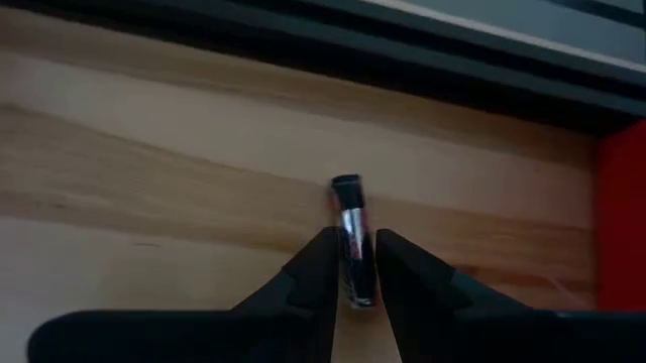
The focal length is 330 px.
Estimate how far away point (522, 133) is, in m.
0.133
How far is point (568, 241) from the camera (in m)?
0.127
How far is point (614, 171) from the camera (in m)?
0.126
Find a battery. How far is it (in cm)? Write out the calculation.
Pixel: (351, 227)
Edge pixels: (345, 174), (366, 307)
Size in pixels = √((366 − 345)² + (307 − 174)²) = 135 px
True size ≈ 4.4 cm
Depth = focal length × true size ÷ size in pixels = 330 × 4.4 ÷ 135 = 10.8 cm
